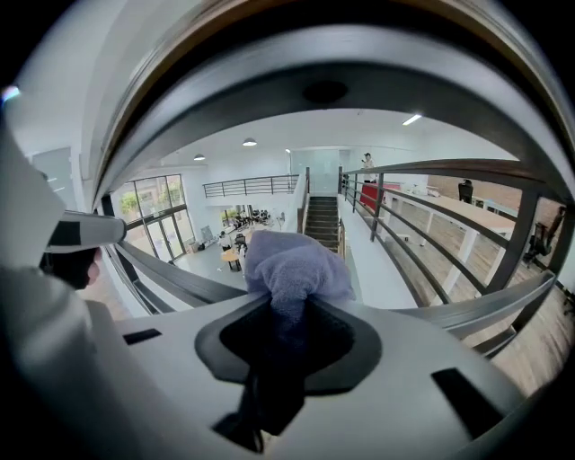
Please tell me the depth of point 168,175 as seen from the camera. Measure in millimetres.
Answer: 5502 millimetres
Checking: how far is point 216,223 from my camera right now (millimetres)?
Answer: 8723 millimetres
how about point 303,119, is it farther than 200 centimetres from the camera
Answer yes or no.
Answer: yes
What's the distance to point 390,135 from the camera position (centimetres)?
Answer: 419.1 centimetres
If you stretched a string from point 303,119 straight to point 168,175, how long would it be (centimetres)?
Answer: 716.3 centimetres
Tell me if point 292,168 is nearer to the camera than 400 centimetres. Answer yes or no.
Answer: no
